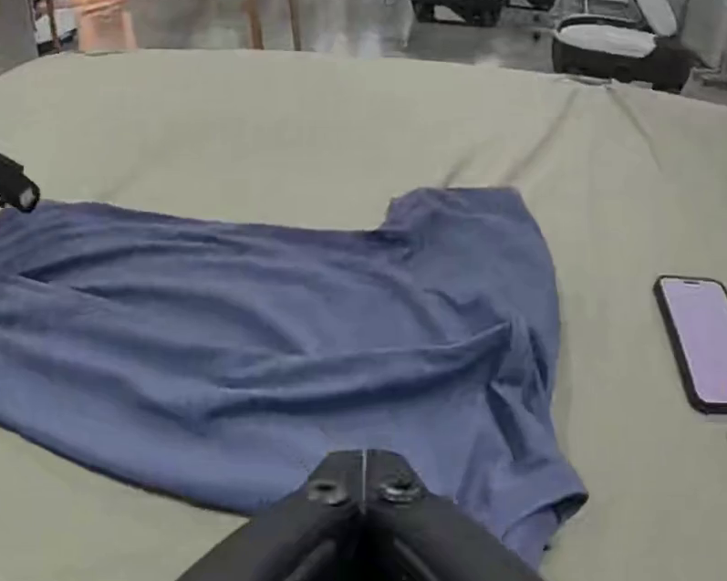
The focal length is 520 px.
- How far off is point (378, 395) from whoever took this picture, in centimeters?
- About 34.9 centimeters.
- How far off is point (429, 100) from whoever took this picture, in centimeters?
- About 84.8 centimeters.
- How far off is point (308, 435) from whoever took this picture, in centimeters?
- About 33.5 centimeters.
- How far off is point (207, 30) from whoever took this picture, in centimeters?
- About 385.7 centimeters.
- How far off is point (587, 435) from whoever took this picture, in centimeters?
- About 33.7 centimeters.
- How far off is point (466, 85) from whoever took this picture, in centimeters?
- About 93.9 centimeters.
